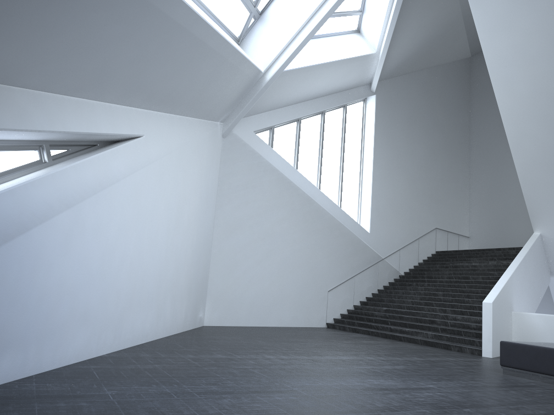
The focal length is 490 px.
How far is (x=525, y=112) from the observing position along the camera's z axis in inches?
511

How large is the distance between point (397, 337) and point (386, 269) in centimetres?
628

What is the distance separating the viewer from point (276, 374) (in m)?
6.70

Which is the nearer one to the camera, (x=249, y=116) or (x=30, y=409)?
(x=30, y=409)

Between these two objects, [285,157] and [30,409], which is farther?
[285,157]

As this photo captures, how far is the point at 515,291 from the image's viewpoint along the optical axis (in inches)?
523

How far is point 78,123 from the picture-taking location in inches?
256

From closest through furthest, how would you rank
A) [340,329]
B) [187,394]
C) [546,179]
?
[187,394] → [546,179] → [340,329]

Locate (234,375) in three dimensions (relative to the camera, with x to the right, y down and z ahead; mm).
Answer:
(-553, 2207, 6401)

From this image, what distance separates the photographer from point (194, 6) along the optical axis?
25.3 feet

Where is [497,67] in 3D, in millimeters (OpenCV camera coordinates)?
(5698, -3626, 12610)

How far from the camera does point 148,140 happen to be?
8766mm

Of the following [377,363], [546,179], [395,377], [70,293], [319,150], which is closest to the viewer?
[70,293]

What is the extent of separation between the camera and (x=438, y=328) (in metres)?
13.6

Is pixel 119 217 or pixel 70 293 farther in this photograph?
pixel 119 217

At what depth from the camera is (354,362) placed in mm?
8644

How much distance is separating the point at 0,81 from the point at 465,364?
29.8 ft

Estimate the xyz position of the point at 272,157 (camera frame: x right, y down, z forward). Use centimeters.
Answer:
(-16, -164, 1610)

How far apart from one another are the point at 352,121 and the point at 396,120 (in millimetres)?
2470

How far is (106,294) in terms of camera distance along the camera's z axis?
7.18 m

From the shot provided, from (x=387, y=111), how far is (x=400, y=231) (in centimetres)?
523

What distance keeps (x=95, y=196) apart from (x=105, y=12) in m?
2.42

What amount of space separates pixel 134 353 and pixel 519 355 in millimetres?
6435
